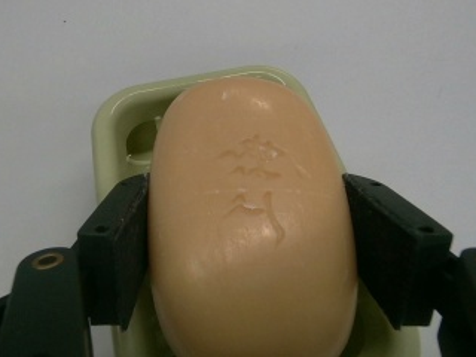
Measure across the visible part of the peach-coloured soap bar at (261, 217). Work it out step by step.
True size ≈ 5.2 cm
Endpoints: (149, 217), (348, 217)
Apparent size = 348 - 149 = 199 px
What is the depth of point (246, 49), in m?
0.179
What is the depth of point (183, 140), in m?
0.087
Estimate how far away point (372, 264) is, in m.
0.080
